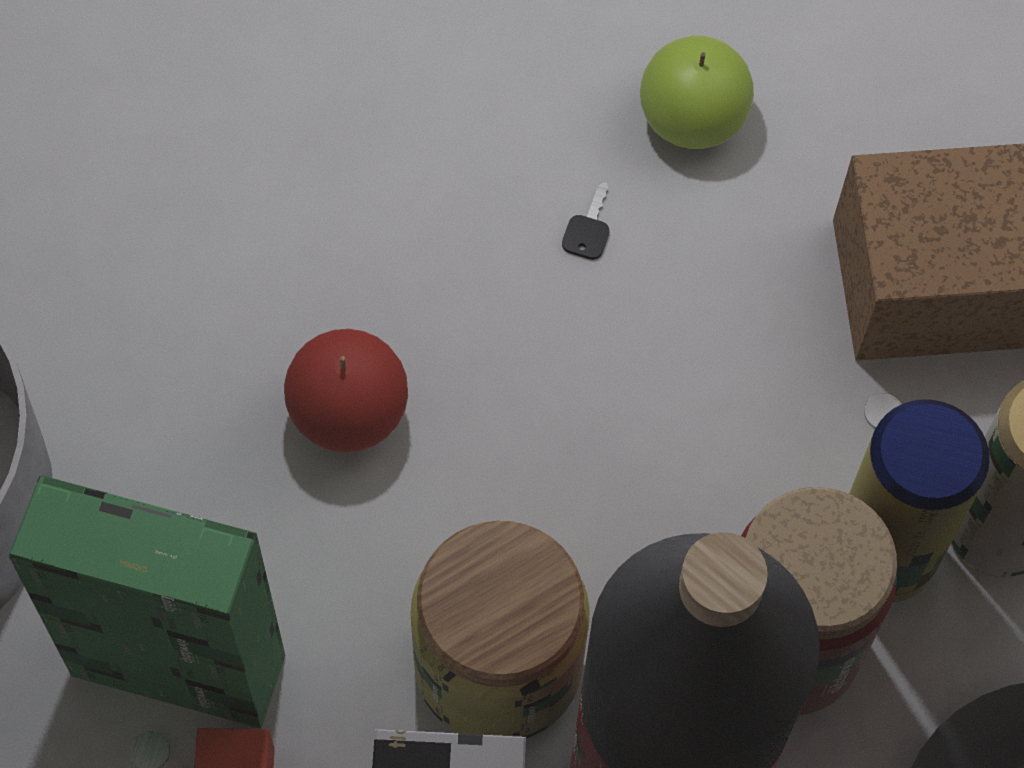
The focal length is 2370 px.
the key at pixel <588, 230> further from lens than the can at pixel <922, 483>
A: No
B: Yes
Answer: B: Yes
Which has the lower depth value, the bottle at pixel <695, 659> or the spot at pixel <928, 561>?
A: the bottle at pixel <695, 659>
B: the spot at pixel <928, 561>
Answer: A: the bottle at pixel <695, 659>
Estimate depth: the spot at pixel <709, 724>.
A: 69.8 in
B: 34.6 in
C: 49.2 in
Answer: B: 34.6 in
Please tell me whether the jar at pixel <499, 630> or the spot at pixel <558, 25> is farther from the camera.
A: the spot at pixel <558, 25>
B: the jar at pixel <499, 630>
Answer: A: the spot at pixel <558, 25>
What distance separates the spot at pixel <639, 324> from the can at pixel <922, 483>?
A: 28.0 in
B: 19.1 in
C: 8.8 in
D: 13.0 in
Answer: C: 8.8 in
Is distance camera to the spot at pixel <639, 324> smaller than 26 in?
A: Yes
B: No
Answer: B: No
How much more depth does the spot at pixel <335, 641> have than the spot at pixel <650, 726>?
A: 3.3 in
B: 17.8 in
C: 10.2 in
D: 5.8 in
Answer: C: 10.2 in
